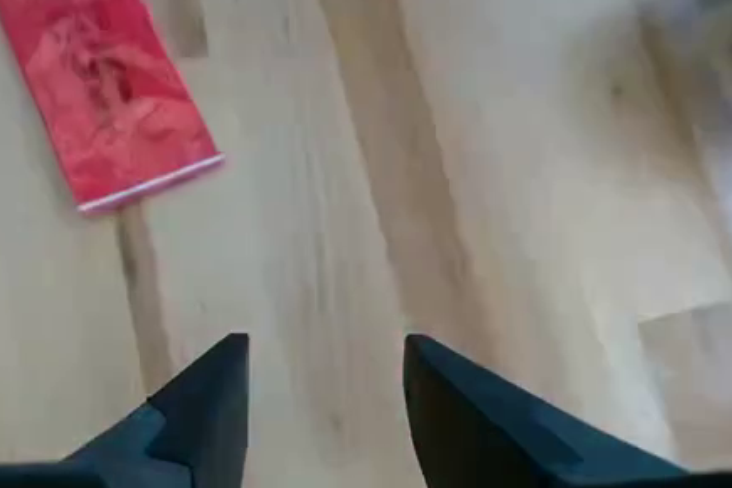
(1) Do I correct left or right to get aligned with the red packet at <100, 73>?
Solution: Looks like left.
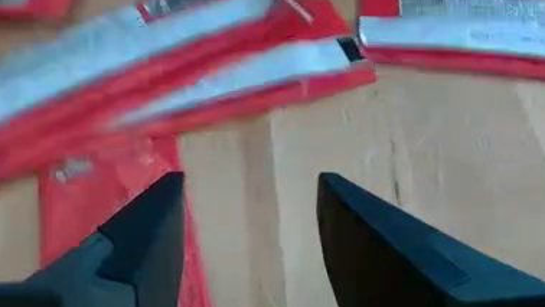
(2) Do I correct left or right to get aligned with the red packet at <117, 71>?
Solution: Looks like left.
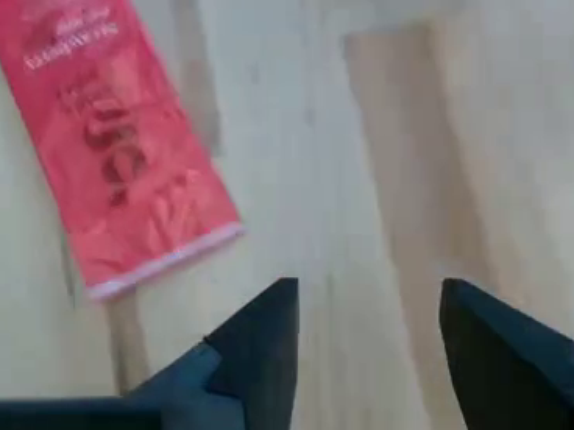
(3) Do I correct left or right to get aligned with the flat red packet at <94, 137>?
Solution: Looks like left.
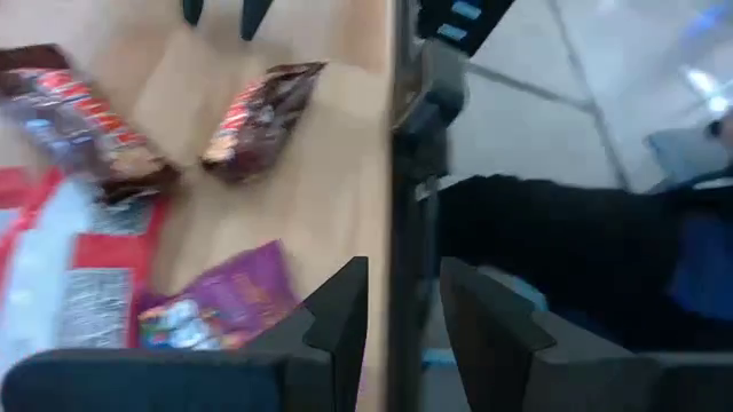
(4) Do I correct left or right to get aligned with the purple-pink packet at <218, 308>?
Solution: Looks like left.
